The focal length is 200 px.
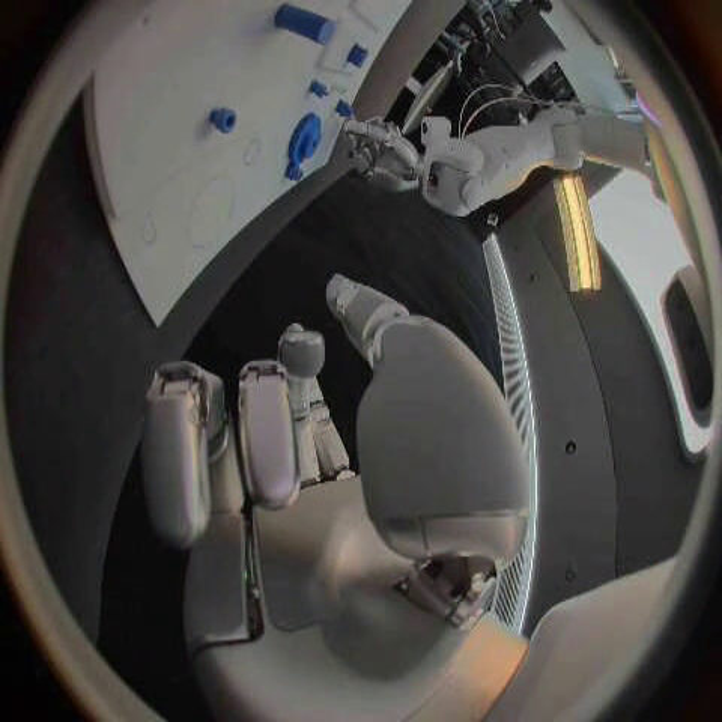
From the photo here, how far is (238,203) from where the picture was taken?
18.3 cm

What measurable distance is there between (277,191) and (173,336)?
0.218 meters

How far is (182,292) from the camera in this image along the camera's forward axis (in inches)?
6.68

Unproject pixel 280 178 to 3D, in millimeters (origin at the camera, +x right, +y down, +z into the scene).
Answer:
(-105, -210, 236)

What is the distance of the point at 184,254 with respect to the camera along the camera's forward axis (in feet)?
0.470

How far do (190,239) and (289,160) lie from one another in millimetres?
167

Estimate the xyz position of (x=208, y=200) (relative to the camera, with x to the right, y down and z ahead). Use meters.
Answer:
(-0.131, -0.116, 0.134)

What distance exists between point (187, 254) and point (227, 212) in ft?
0.195

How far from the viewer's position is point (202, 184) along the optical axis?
11.4 cm

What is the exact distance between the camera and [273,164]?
0.196m

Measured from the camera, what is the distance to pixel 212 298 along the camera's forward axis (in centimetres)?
25.9

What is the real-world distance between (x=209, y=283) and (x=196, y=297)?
0.091ft

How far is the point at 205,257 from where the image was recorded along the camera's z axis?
18.2cm

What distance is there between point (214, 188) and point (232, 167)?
0.024 m

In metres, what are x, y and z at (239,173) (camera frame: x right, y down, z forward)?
(-0.114, -0.151, 0.152)

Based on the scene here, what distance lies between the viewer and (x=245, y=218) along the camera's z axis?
0.220 meters

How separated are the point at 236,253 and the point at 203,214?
5.17 inches

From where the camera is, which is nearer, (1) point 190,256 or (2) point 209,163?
(2) point 209,163

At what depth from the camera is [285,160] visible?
8.36 inches
